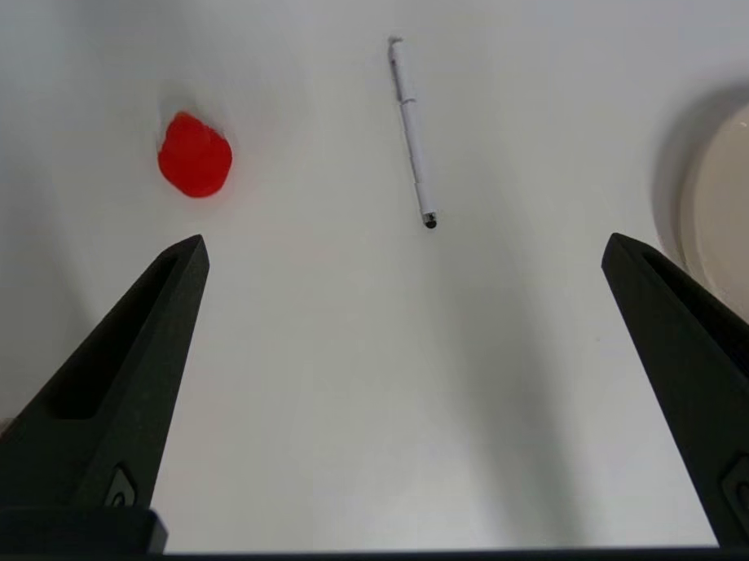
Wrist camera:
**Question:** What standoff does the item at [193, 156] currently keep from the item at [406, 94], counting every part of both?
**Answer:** approx. 12.4 cm

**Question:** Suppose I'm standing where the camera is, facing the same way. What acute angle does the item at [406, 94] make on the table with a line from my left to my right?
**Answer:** approx. 79°

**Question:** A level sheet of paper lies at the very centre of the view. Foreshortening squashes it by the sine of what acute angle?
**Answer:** approx. 80°

